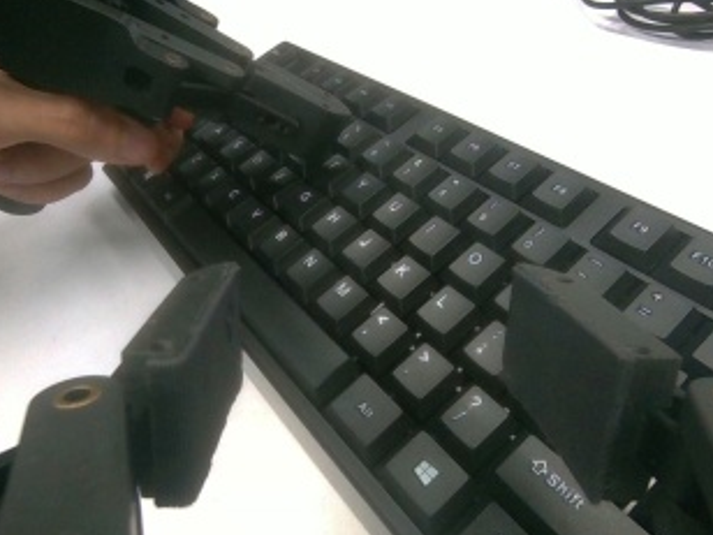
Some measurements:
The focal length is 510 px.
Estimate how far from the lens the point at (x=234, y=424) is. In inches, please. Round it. Around 7 in.
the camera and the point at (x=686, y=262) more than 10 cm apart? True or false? true
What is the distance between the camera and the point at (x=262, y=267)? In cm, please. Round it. It's 19 cm away.
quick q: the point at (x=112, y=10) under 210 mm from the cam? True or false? true
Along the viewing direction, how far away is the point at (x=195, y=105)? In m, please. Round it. 0.17 m from the camera.
